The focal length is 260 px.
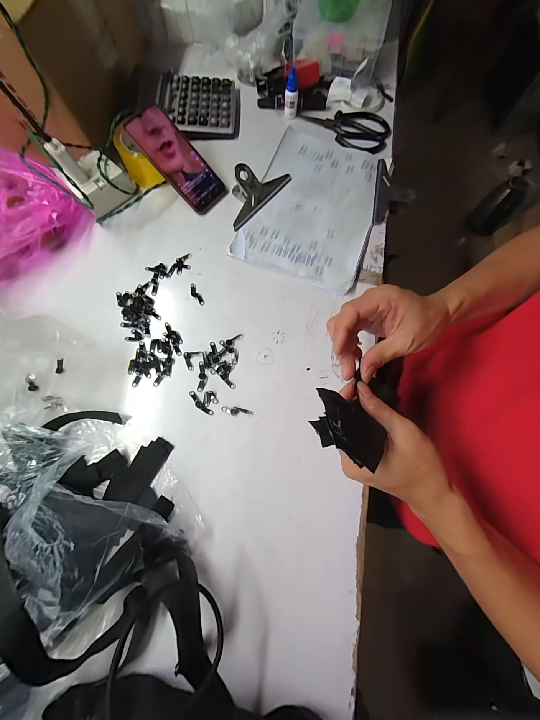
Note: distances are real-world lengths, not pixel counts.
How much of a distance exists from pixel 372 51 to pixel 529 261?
0.564m

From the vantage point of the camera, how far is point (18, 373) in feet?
1.233

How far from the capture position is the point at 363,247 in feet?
1.428

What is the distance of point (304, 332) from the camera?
15.84 inches

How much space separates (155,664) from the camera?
289 mm

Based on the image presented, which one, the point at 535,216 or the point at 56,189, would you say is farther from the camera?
the point at 535,216

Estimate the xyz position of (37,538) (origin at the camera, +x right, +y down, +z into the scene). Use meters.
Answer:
(-0.216, 0.166, 0.243)

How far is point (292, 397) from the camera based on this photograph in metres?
0.372

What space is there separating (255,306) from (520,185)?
1549 mm

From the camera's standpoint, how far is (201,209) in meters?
0.465

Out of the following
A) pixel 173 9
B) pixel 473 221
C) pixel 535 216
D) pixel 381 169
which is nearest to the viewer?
pixel 381 169

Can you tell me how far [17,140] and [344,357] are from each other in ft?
2.249

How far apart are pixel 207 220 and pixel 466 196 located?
191.8 cm

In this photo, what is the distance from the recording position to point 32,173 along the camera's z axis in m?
0.424

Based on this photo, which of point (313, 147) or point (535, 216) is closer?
point (313, 147)

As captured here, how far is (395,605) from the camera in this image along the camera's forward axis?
1.086 meters

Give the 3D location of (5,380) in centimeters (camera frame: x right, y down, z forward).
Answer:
(-36.6, 2.8, 36.2)

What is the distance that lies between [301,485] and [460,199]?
207.4 centimetres

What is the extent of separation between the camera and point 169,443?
0.357 m

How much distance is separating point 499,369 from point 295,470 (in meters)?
0.269

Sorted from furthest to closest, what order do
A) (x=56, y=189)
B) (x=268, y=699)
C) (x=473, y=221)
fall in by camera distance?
(x=473, y=221) → (x=56, y=189) → (x=268, y=699)

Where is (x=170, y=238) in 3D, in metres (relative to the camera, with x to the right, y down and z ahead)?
(-0.171, -0.209, 0.451)

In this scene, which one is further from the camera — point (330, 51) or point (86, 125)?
point (330, 51)
